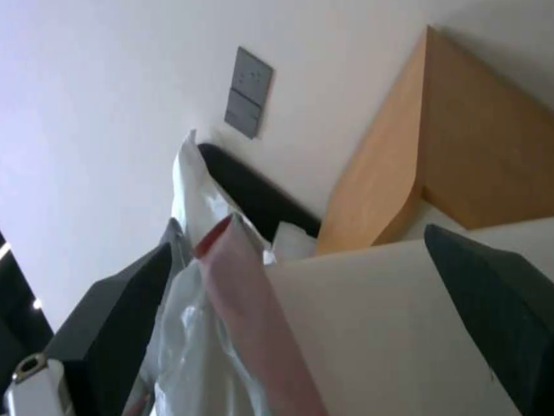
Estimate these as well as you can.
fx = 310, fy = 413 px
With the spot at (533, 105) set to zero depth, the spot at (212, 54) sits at 0.178 m.
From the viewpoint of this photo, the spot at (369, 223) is 0.443 m away.
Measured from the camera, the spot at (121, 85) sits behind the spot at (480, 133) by 0.427 m.
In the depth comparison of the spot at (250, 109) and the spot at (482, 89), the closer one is the spot at (482, 89).
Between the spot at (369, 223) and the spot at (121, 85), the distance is 0.759 m.
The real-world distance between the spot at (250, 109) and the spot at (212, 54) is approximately 0.130 m.
